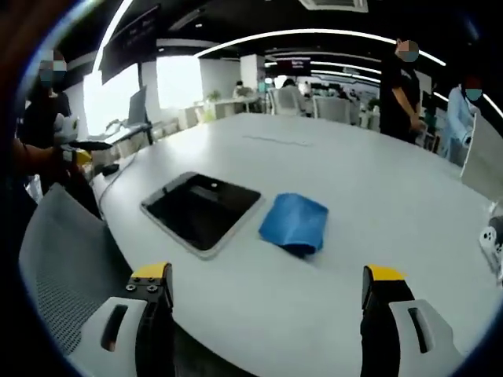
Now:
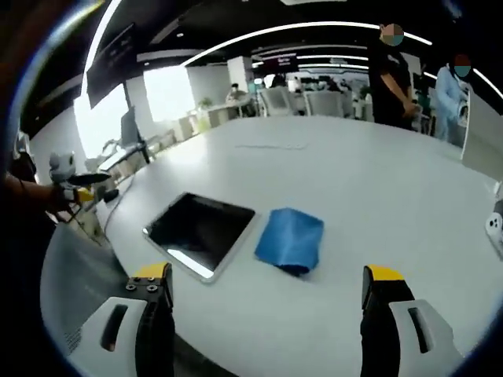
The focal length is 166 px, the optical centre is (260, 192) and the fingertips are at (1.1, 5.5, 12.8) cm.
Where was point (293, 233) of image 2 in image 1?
[299, 215]
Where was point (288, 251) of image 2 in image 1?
[293, 232]
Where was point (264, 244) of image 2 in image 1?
[268, 224]
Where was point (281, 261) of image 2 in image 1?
[286, 240]
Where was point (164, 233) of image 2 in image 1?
[163, 207]
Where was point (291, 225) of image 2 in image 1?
[298, 209]
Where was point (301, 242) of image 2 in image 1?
[307, 224]
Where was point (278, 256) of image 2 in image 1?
[283, 236]
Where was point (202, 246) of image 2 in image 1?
[202, 223]
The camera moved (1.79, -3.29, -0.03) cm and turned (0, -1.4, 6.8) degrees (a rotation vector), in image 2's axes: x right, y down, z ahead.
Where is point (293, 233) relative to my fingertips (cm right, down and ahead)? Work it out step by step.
Same point in image 1: (299, 215)
Lens distortion: small
With the camera's turn undone = (299, 215) rotated by (0, 1.4, -6.8) degrees = (306, 210)
Disparity in y = 210 - 233 = -23 px
Pixels from centre = 210 - 192 = 18 px
Depth = (focal length * move down - pixels from centre * move ahead) / disparity = (166 * (-3.29) - 18 * (-0.03)) / (-23) = (-546.14 - (-0.54)) / (-23) = -545.6 / (-23) = 23.7 cm
Right of the camera ~ 5.0 cm
Down from the camera ~ 6.1 cm
Offset = (right, down, depth) - fingertips = (5.0, 6.1, 23.7) - (1.1, 5.5, 12.8) = (3.9, 0.6, 10.9) cm
Would the fingertips close on that exact spot? no
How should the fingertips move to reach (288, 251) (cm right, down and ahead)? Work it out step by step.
Same point in image 1: (293, 232)
Lens distortion: too large to triangulate
Depth ~ 21.2 cm
Right of the camera ~ 3.8 cm
Down from the camera ~ 8.0 cm
Offset = (right, down, depth) - fingertips = (3.8, 8.0, 21.2) - (1.1, 5.5, 12.8) = (2.7, 2.5, 8.4) cm
Would the fingertips close on that exact spot? no
